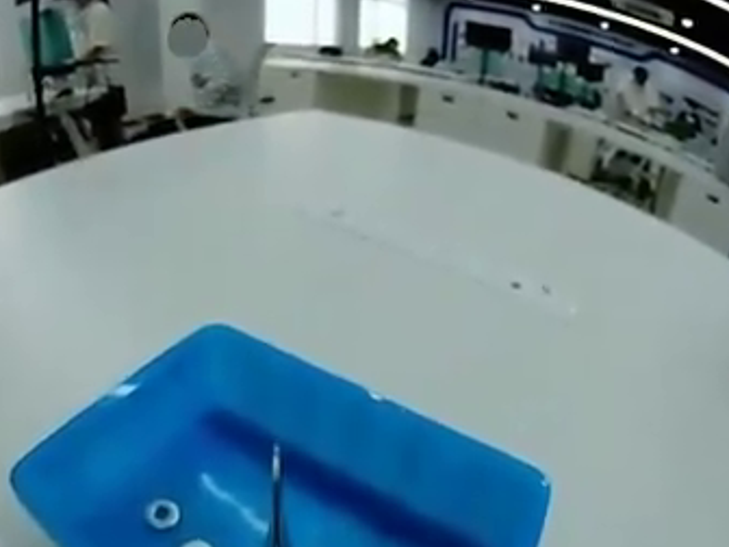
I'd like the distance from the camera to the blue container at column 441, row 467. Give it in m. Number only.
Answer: 0.170
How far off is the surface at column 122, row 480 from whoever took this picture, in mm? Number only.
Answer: 164
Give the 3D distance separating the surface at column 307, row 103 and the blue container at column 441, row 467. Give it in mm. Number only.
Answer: 3146
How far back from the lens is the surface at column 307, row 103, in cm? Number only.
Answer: 302.5
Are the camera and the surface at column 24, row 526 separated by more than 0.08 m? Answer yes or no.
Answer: yes
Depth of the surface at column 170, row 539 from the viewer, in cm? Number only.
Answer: 15.4
